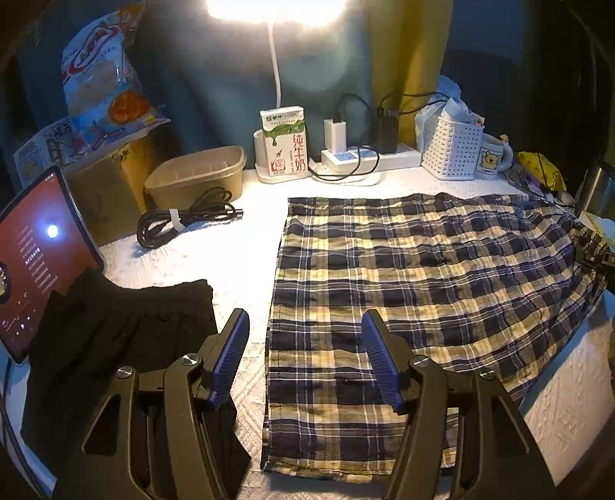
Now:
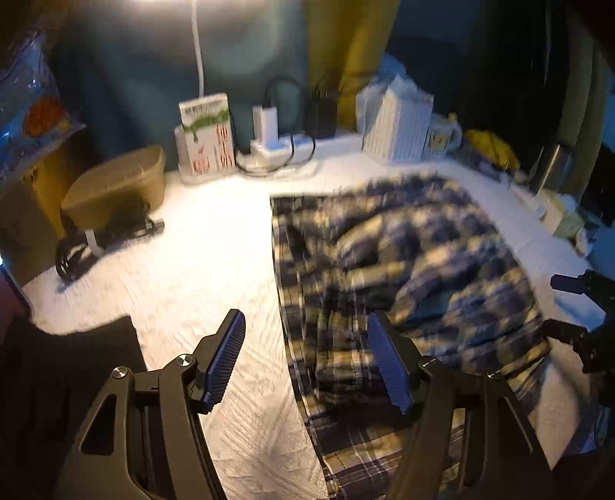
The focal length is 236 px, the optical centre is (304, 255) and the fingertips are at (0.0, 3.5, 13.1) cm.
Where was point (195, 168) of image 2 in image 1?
[272, 168]
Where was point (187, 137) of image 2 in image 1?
[267, 141]
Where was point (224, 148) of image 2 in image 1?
[299, 154]
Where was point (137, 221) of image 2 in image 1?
[218, 206]
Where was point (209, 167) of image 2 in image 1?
[285, 169]
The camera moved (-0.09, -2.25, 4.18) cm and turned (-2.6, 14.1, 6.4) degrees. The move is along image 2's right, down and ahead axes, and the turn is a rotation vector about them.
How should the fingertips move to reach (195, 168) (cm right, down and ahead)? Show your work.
Same point in image 1: (272, 168)
Lens distortion: too large to triangulate
Depth by eye ≈ 28.5 cm
Right of the camera ≈ -15.0 cm
Down from the camera ≈ -11.9 cm
Offset = (right, down, depth) - fingertips = (-15.0, -11.9, 28.5) - (0.0, 3.5, 13.1) = (-15.0, -15.4, 15.4) cm
Between the fingers? no
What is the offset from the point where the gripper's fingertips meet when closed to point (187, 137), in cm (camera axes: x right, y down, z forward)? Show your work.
Same point in image 1: (267, 141)
Lens distortion: too large to triangulate
Depth by eye ≈ 24.9 cm
Right of the camera ≈ -15.0 cm
Down from the camera ≈ -15.1 cm
Offset = (right, down, depth) - fingertips = (-15.0, -15.1, 24.9) - (0.0, 3.5, 13.1) = (-15.0, -18.6, 11.8) cm
Between the fingers? no
